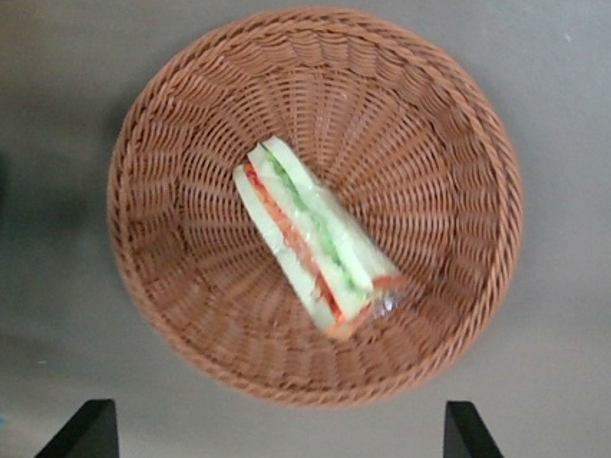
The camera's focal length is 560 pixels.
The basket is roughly 0.290 m across.
